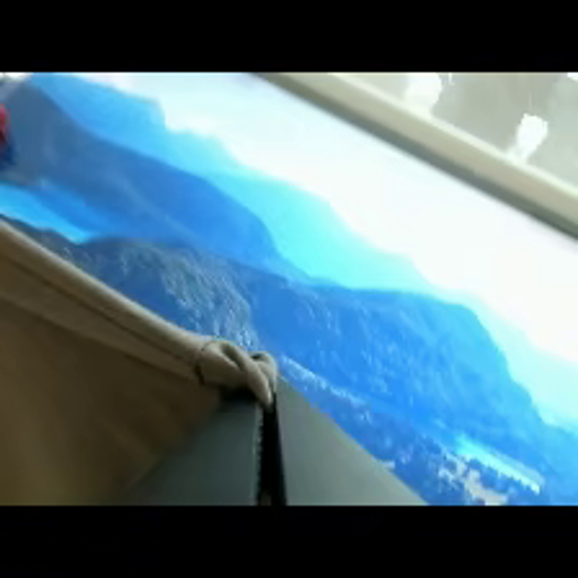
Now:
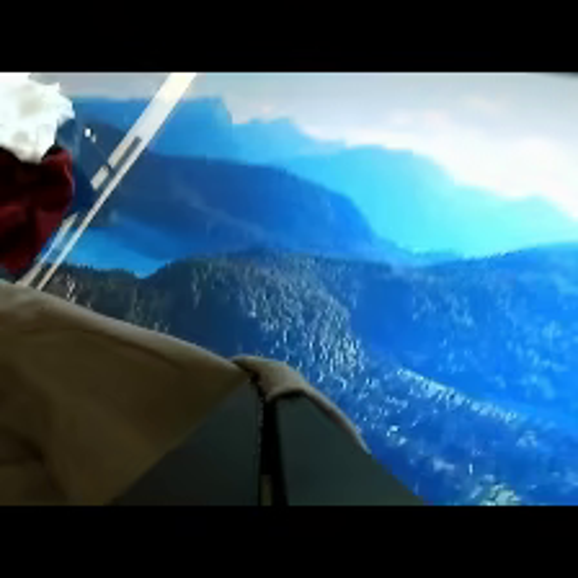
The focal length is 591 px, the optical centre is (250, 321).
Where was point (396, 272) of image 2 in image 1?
[289, 284]
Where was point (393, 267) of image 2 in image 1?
[288, 280]
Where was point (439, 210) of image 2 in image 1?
[324, 246]
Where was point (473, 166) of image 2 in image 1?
[350, 220]
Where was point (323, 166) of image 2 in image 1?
[239, 188]
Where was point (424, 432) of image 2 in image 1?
hidden
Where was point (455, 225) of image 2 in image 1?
[334, 260]
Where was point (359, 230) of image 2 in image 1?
[264, 246]
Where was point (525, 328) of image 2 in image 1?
[374, 344]
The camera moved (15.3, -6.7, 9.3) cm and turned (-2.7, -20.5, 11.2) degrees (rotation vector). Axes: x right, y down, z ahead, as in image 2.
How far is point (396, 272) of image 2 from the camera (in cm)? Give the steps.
Match in image 1: (289, 284)
Lens distortion: small
Corrected for the turn = (289, 284) rotated by (2.7, 20.5, -11.2) degrees = (504, 221)
Disparity in x = 504 - 396 = 108 px
Pixels from centre = 504 - 250 = 254 px
Depth = (focal length * move right - pixels from centre * move ahead) / disparity = (591 * 15.3 - 254 * 9.3) / 108 = (9042.3 - 2362.2) / 108 = 6680.1 / 108 = 61.9 cm
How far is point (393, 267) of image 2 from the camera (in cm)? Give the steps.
Match in image 1: (288, 280)
Lens distortion: small
Corrected for the turn = (288, 280) rotated by (2.7, 20.5, -11.2) degrees = (502, 217)
Disparity in x = 502 - 393 = 109 px
Pixels from centre = 502 - 250 = 252 px
Depth = (focal length * move right - pixels from centre * move ahead) / disparity = (591 * 15.3 - 252 * 9.3) / 109 = (9042.3 - 2343.6) / 109 = 6698.7 / 109 = 61.5 cm
